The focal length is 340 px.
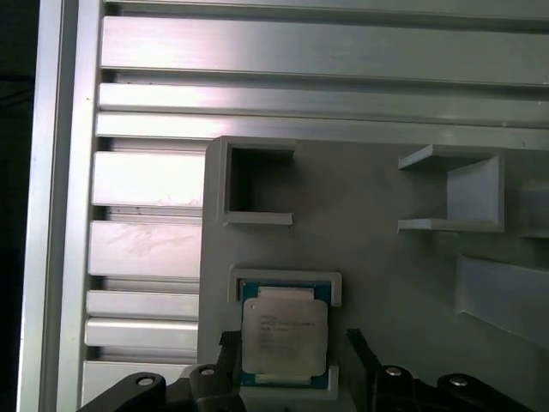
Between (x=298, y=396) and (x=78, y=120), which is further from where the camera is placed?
(x=78, y=120)

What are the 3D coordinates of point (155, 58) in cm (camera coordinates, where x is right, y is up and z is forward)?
(-6.8, 8.8, 19.7)

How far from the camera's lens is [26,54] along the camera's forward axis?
1.06m

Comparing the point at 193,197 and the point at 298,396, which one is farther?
the point at 193,197

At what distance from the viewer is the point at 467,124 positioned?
0.20 meters

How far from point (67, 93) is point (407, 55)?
201mm

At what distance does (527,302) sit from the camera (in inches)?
5.44

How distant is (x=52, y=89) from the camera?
7.71 inches

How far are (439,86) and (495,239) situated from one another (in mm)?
93

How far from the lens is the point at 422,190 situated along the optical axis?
0.619ft

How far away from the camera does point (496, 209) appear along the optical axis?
149mm

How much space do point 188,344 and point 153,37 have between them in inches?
7.05

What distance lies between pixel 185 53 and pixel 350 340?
17.6 centimetres

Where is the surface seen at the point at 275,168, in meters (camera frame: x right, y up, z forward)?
(0.002, 0.022, 0.188)

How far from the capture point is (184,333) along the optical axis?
0.634 ft

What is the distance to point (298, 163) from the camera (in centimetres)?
18.9
